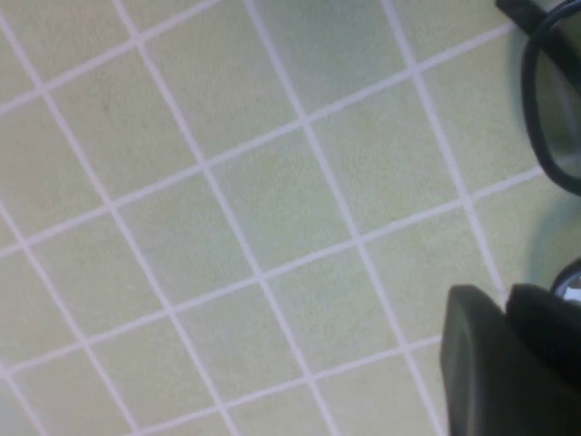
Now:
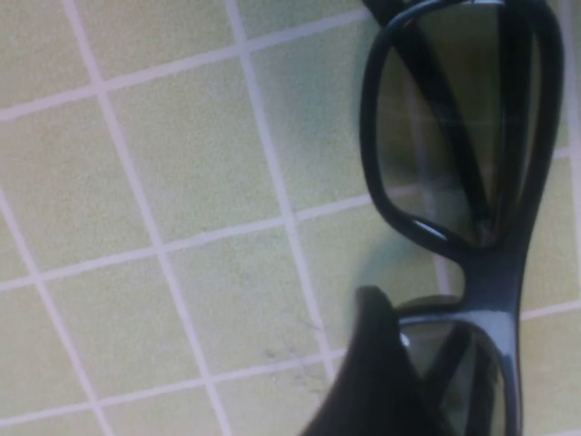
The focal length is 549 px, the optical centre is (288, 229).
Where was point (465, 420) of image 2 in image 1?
out of view
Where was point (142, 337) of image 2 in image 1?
[348, 316]
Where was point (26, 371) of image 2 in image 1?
[256, 356]
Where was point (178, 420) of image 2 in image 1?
[382, 385]
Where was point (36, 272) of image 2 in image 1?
[259, 272]
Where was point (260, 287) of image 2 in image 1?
[444, 262]
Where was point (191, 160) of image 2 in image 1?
[378, 164]
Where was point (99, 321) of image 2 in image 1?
[312, 307]
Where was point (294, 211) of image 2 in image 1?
[470, 192]
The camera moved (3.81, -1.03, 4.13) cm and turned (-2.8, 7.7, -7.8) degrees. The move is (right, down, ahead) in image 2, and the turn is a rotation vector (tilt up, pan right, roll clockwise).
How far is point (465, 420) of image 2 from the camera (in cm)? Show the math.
In image 1: out of view, so can't triangulate
Depth: about 18.0 cm
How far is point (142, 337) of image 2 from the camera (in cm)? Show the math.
In image 1: (348, 316)
Lens distortion: small
Corrected for the turn = (348, 316) rotated by (2.8, -7.7, 7.8) degrees = (264, 291)
Shift in x = 264 - 142 = 122 px
Pixels from centre = 264 - 288 = -24 px
Depth = (focal length * move right - pixels from centre * move ahead) / shift = (549 * 3.81 - (-24) * 4.13) / 122 = (2091.69 - (-99.12)) / 122 = 2190.81 / 122 = 18.0 cm
